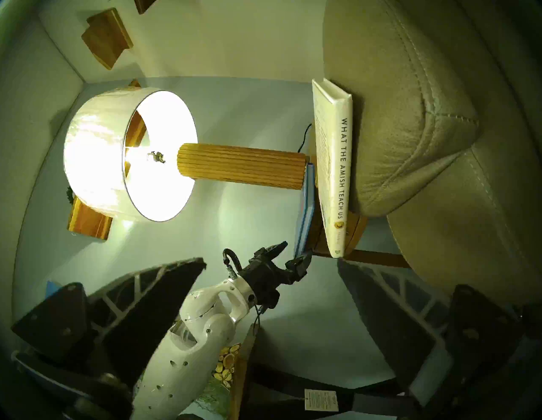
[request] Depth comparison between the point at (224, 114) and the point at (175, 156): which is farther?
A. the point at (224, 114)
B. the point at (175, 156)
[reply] A.
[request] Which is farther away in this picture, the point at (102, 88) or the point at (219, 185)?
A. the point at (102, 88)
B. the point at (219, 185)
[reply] A.
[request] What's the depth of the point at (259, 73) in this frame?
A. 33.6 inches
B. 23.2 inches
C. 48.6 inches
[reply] C.
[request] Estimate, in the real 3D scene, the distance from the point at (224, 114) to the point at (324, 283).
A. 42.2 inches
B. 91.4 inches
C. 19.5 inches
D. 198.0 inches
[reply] A.
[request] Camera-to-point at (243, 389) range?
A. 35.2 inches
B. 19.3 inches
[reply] B.
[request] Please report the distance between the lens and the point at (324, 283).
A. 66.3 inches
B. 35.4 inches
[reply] B.
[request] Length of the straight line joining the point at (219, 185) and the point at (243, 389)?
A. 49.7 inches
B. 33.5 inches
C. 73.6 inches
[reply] B.
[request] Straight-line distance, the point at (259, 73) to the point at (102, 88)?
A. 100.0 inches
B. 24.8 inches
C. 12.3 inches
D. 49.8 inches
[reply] D.
